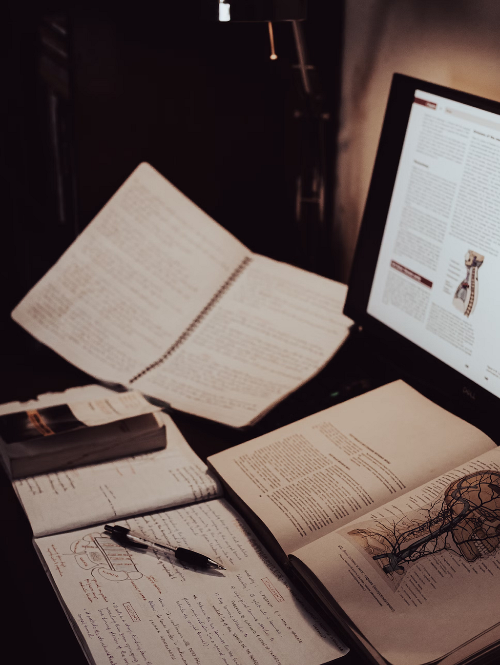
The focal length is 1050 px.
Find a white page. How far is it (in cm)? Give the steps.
Location: (132, 279)
Edge pixels: (56, 351), (201, 211)
Apparent size = sqrt((201 - 56)^2 + (351 - 211)^2) = 202 px
Actual size ≈ 27.9 cm
Distance = focal length * actual size / apparent size = 1050 * 27.9 / 202 = 145.0 cm
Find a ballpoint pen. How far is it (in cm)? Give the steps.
Location: (159, 546)
Edge pixels: (105, 529), (225, 569)
Apparent size = sqrt((225 - 105)^2 + (569 - 529)^2) = 126 px
Actual size ≈ 12.7 cm
Distance = focal length * actual size / apparent size = 1050 * 12.7 / 126 = 105.8 cm
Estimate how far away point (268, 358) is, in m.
1.348
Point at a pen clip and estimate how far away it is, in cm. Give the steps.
Location: (123, 537)
Edge pixels: (104, 525), (146, 548)
Apparent size = sqrt((146 - 104)^2 + (548 - 525)^2) = 48 px
Actual size ≈ 4.9 cm
Distance = focal length * actual size / apparent size = 1050 * 4.9 / 48 = 107.2 cm
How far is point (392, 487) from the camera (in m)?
1.074
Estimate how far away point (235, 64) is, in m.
1.531
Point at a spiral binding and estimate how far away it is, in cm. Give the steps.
Location: (196, 320)
Edge pixels: (133, 382), (251, 259)
Apparent size = sqrt((251 - 133)^2 + (382 - 259)^2) = 170 px
Actual size ≈ 23.5 cm
Distance = focal length * actual size / apparent size = 1050 * 23.5 / 170 = 145.1 cm
